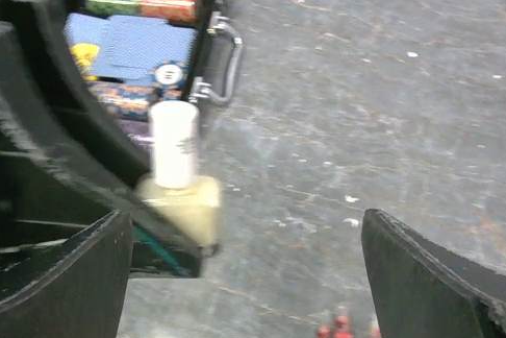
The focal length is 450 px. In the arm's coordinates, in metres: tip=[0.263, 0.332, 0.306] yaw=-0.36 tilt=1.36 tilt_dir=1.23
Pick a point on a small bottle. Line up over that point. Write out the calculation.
Small bottle: at (179, 192)
Going straight down, the gripper lands at: (269, 331)
Offset right in the image ≈ -0.029 m
Offset up in the image ≈ 0.019 m
Image right, in the arm's axes = (cos(yaw), sin(yaw)) = (cos(-0.36), sin(-0.36)) = (0.936, -0.352)
Image up, in the arm's axes = (-sin(yaw), cos(yaw)) = (0.352, 0.936)
Move = offset right × image right + offset up × image up = -0.029 × (0.936, -0.352) + 0.019 × (0.352, 0.936) = (-0.020, 0.028) m
Goal = tip + move = (0.263, 0.332) + (-0.020, 0.028) = (0.243, 0.360) m
Distance to move = √((-0.020)² + 0.028²) = 0.034 m
Lined up before the move (within 0.02 m)? 0.034 ≥ 0.02, so no
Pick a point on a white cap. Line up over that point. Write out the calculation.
White cap: at (173, 116)
Going straight down, the gripper lands at: (269, 331)
Offset right in the image ≈ -0.026 m
Offset up in the image ≈ 0.036 m
Image right, in the arm's axes = (cos(yaw), sin(yaw)) = (cos(-0.36), sin(-0.36)) = (0.936, -0.352)
Image up, in the arm's axes = (-sin(yaw), cos(yaw)) = (0.352, 0.936)
Move = offset right × image right + offset up × image up = -0.026 × (0.936, -0.352) + 0.036 × (0.352, 0.936) = (-0.012, 0.043) m
Goal = tip + move = (0.263, 0.332) + (-0.012, 0.043) = (0.251, 0.375) m
Distance to move = √((-0.012)² + 0.043²) = 0.045 m
Lined up before the move (within 0.02 m)? 0.045 ≥ 0.02, so no
